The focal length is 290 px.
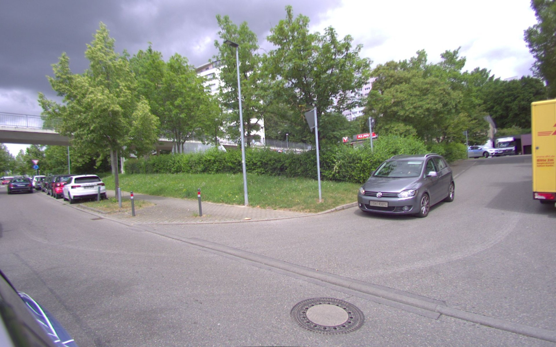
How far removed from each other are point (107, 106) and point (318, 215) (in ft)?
31.4

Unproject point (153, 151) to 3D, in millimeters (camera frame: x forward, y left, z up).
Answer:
(15226, 6307, 1099)

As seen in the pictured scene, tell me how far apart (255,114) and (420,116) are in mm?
10893

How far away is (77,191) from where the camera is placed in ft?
50.1

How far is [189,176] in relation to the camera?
761 inches

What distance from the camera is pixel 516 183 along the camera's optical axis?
11.3 meters

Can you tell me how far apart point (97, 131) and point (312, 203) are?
9.63 metres

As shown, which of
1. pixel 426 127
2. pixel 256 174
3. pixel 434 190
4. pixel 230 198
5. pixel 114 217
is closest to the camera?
pixel 434 190

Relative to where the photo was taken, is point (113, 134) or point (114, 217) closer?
point (114, 217)

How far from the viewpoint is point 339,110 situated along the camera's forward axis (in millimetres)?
13714

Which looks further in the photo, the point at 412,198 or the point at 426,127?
the point at 426,127

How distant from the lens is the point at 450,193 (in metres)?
8.98

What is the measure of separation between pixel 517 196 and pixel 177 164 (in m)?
19.6

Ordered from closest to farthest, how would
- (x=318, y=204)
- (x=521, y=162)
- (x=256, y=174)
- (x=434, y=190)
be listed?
(x=434, y=190) < (x=318, y=204) < (x=256, y=174) < (x=521, y=162)

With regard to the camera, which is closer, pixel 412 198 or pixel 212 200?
pixel 412 198

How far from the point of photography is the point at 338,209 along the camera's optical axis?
8.93 m

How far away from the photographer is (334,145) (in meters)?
12.9

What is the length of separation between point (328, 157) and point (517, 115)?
287 feet

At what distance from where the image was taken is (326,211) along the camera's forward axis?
348 inches

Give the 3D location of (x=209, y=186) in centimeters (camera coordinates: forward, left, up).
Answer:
(1524, 341, -74)

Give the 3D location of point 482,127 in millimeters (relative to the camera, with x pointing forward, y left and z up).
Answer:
(43328, -31272, 6631)

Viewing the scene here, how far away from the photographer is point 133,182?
2266 cm

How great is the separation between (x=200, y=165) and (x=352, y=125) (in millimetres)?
11277
